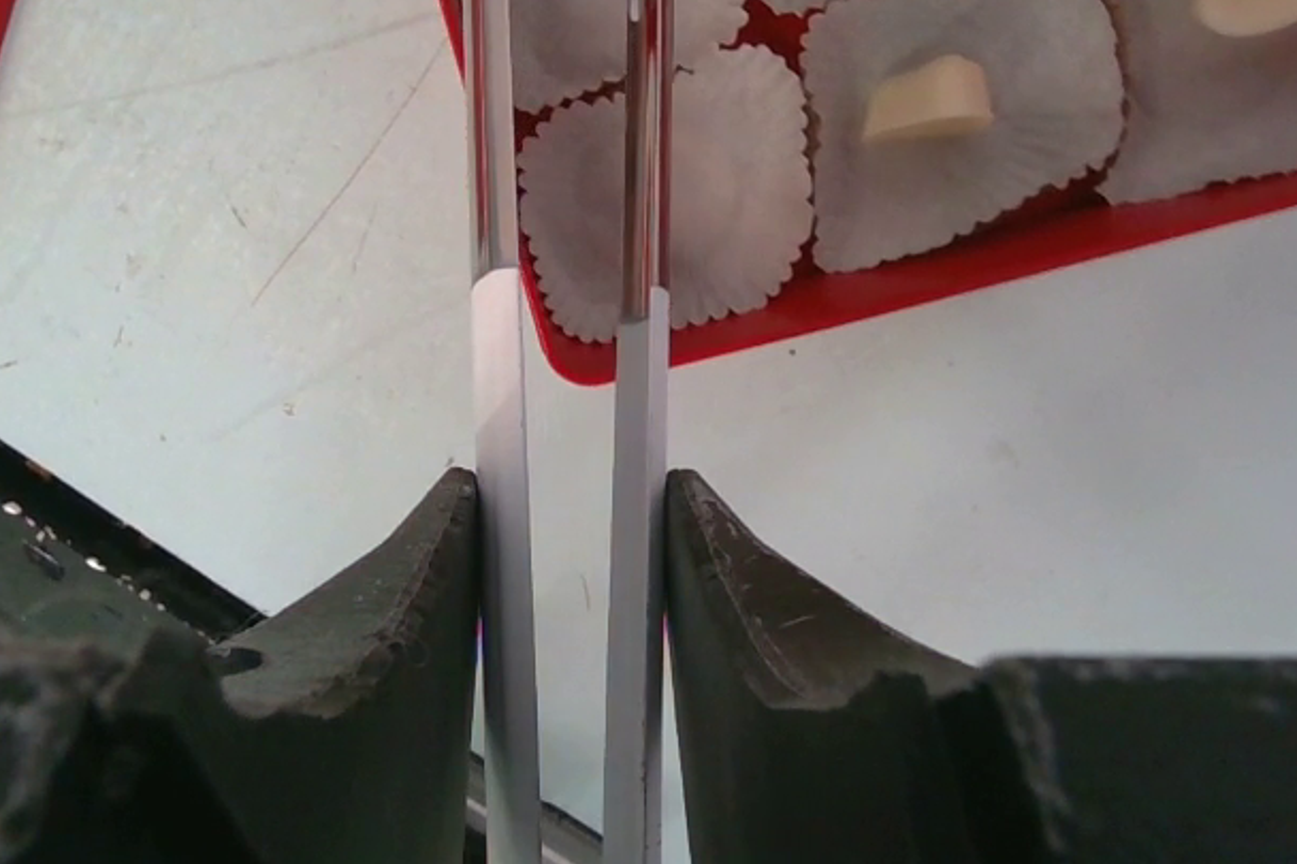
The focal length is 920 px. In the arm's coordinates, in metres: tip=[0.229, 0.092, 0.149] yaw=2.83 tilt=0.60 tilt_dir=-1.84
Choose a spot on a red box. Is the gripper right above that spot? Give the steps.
Red box: pixel (1069, 229)
Where the gripper would land: (592, 312)
Gap right in the picture ~ 0.128 m
Gap up in the picture ~ 0.026 m
Picture right, in the arm's axes = (cos(yaw), sin(yaw)) = (cos(2.83), sin(2.83)) = (-0.952, 0.307)
Picture up, in the arm's axes = (-sin(yaw), cos(yaw)) = (-0.307, -0.952)
Move = gap right * picture right + gap up * picture up = 0.128 * (-0.952, 0.307) + 0.026 * (-0.307, -0.952) = (-0.130, 0.015) m
Target = tip + move = (0.229, 0.092) + (-0.130, 0.015) = (0.099, 0.107) m
Distance to move = sqrt((-0.130)**2 + 0.015**2) = 0.131 m
Lined up (within 0.02 m)? 0.131 >= 0.02, so no
